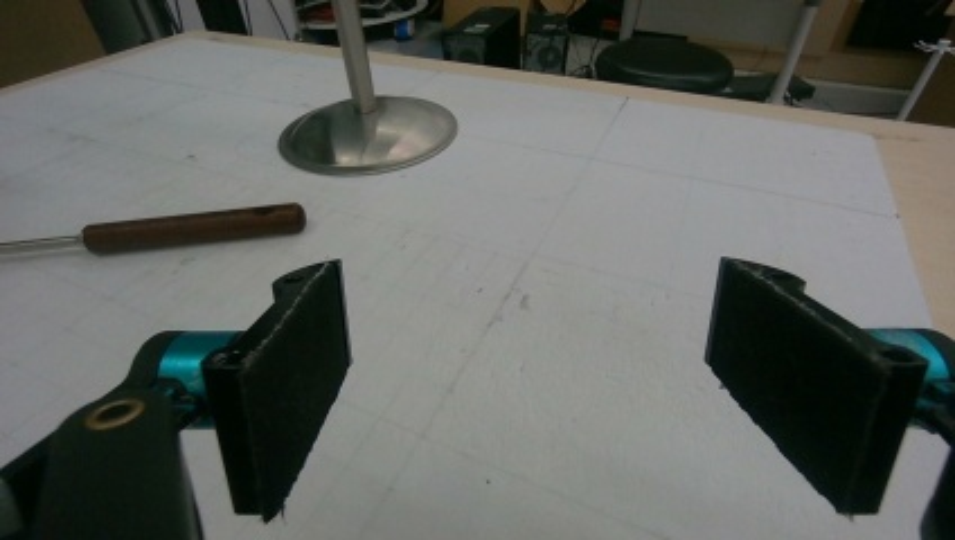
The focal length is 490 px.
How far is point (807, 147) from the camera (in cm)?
37.2
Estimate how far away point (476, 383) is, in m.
0.215
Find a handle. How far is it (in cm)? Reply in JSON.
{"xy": [219, 226], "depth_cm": 29.3}
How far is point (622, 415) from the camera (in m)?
0.200
